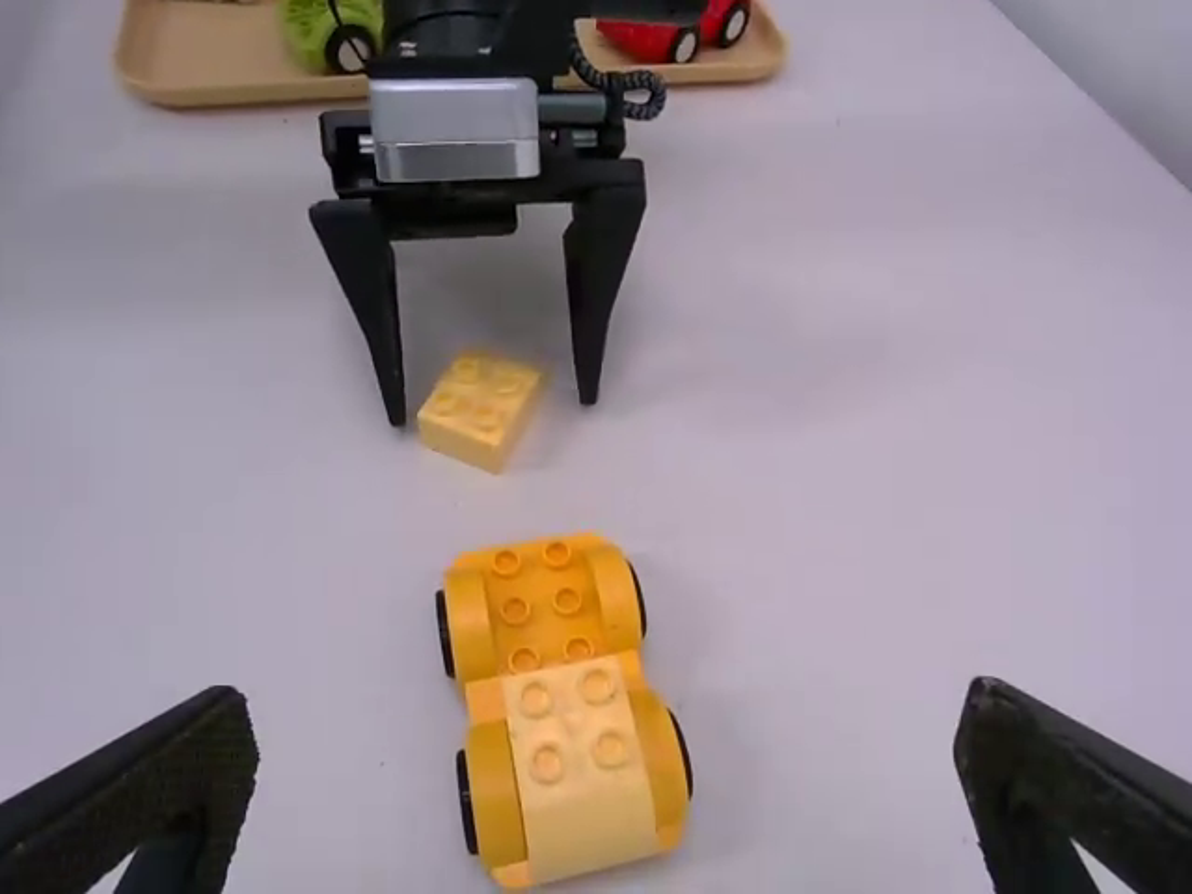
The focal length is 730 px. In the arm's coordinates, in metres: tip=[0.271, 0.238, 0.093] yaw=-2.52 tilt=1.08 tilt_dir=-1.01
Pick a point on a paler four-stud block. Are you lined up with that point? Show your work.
Paler four-stud block: pixel (580, 811)
Where the gripper would land if it went straight down: (564, 841)
Offset right in the image ≈ 0.003 m
Offset up in the image ≈ 0.006 m
Image right, in the arm's axes = (cos(yaw), sin(yaw)) = (cos(-2.52), sin(-2.52)) = (-0.813, -0.582)
Image up, in the arm's axes = (-sin(yaw), cos(yaw)) = (0.582, -0.813)
Move = offset right · image right + offset up · image up = 0.003 · (-0.813, -0.582) + 0.006 · (0.582, -0.813) = (0.001, -0.007) m
Goal = tip + move = (0.271, 0.238) + (0.001, -0.007) = (0.272, 0.231) m
Length of the move = √(0.001² + (-0.007)²) = 0.007 m
Lined up (within 0.02 m)? 0.007 < 0.02, so yes
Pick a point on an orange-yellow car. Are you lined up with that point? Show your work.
Orange-yellow car: pixel (546, 608)
Where the gripper would land if it went straight down: (564, 841)
Offset right in the image ≈ -0.006 m
Offset up in the image ≈ 0.065 m
Image right, in the arm's axes = (cos(yaw), sin(yaw)) = (cos(-2.52), sin(-2.52)) = (-0.813, -0.582)
Image up, in the arm's axes = (-sin(yaw), cos(yaw)) = (0.582, -0.813)
Move = offset right · image right + offset up · image up = -0.006 · (-0.813, -0.582) + 0.065 · (0.582, -0.813) = (0.043, -0.049) m
Goal = tip + move = (0.271, 0.238) + (0.043, -0.049) = (0.314, 0.189) m
Length of the move = √(0.043² + (-0.049)²) = 0.065 m
Lined up (within 0.02 m)? 0.065 ≥ 0.02, so no
